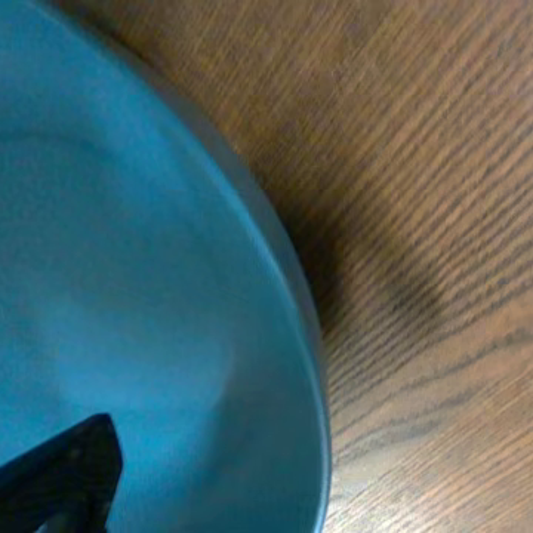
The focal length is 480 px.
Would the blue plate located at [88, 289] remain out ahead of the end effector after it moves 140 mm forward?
no
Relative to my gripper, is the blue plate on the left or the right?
left
